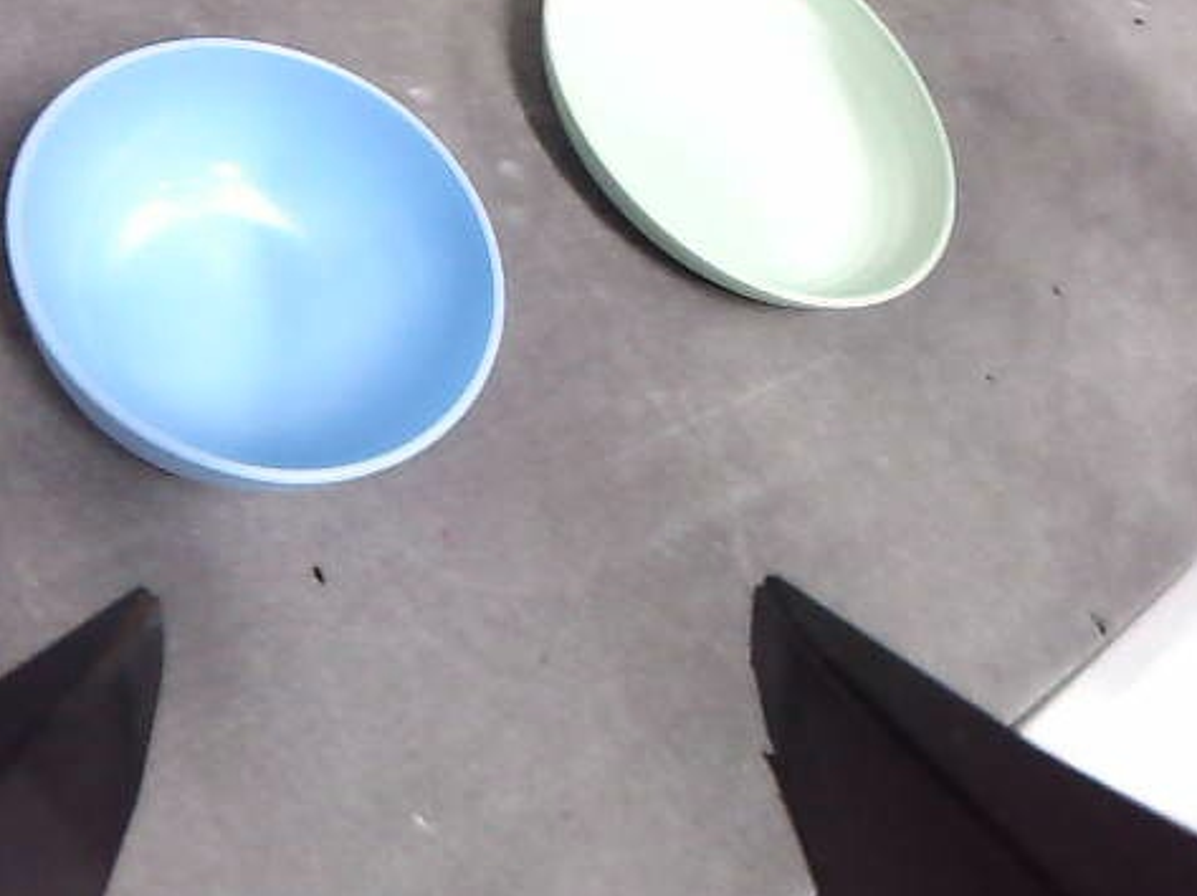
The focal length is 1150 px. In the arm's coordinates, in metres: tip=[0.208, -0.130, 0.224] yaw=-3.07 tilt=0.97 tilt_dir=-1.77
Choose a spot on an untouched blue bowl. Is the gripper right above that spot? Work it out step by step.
Untouched blue bowl: at (256, 259)
Going straight down, the gripper lands at: (170, 879)
Error right in the image ≈ 0.001 m
Error up in the image ≈ 0.175 m
Image right, in the arm's axes = (cos(yaw), sin(yaw)) = (cos(-3.07), sin(-3.07)) = (-0.997, -0.072)
Image up, in the arm's axes = (-sin(yaw), cos(yaw)) = (0.072, -0.997)
Move = error right × image right + error up × image up = 0.001 × (-0.997, -0.072) + 0.175 × (0.072, -0.997) = (0.012, -0.175) m
Target = tip + move = (0.208, -0.130) + (0.012, -0.175) = (0.220, -0.305) m
Length of the move = √(0.012² + (-0.175)²) = 0.175 m
Lined up (within 0.02 m)? 0.175 ≥ 0.02, so no
